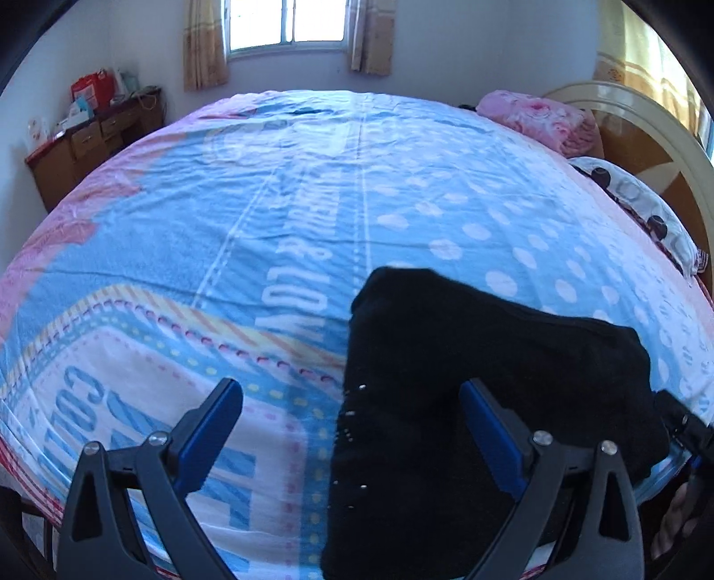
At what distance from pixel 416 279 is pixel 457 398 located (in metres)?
0.059

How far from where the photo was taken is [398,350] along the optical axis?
117 millimetres

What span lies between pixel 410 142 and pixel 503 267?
0.358 m

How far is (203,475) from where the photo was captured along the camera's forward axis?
0.230 feet

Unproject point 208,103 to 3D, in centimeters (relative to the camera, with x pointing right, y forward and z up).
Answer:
(-116.3, 157.1, 166.0)

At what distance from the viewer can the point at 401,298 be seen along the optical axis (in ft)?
0.412

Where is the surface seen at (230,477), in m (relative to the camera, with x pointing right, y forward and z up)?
(-0.062, 0.112, -0.090)

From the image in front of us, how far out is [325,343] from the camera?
167 mm

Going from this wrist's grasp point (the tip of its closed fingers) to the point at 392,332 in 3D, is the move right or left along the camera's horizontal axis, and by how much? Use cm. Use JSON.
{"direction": "right", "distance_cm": 1.9}

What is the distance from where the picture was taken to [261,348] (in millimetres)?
160

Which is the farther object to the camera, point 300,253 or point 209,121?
point 209,121

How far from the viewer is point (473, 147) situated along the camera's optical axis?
1.595 ft

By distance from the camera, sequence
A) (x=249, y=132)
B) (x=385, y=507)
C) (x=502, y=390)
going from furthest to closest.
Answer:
(x=249, y=132), (x=502, y=390), (x=385, y=507)

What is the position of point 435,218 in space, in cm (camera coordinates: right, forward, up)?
(9.2, 27.1, 9.2)

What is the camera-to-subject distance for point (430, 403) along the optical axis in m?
0.108

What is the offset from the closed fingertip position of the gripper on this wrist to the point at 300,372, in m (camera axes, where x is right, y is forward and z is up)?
(-0.028, 0.023, -0.004)

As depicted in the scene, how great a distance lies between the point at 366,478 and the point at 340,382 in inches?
2.55

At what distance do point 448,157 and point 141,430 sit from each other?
1.761 ft

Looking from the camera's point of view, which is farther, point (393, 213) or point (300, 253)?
point (393, 213)

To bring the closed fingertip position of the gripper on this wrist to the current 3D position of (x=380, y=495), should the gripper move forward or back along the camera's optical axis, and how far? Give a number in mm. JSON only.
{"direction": "back", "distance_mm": 42}

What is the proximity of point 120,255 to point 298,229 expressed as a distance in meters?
0.189

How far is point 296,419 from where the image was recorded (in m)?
0.137

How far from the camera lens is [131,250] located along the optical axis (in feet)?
0.678

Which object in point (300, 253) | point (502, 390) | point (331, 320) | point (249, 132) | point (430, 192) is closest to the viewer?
point (502, 390)

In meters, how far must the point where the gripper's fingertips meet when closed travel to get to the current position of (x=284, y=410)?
0.042

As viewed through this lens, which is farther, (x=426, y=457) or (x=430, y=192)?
(x=430, y=192)

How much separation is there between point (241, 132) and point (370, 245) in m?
0.461
